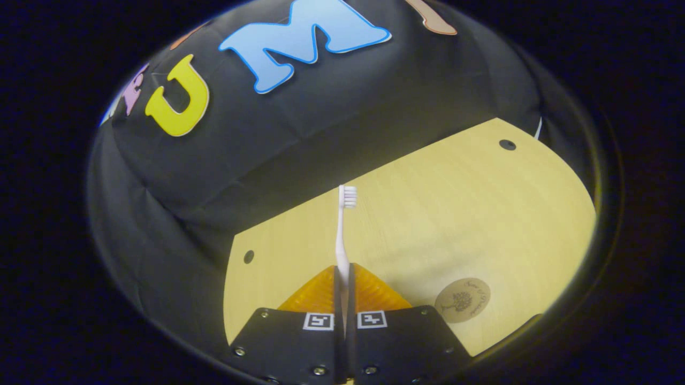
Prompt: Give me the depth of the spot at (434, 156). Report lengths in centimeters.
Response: 40.5 centimeters

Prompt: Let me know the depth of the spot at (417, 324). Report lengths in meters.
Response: 0.060 meters

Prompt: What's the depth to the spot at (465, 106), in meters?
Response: 0.335 meters

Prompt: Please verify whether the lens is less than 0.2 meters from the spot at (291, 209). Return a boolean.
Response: false

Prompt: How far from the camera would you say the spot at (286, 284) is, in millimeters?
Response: 383 millimeters

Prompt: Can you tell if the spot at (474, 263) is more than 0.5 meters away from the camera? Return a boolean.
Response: false

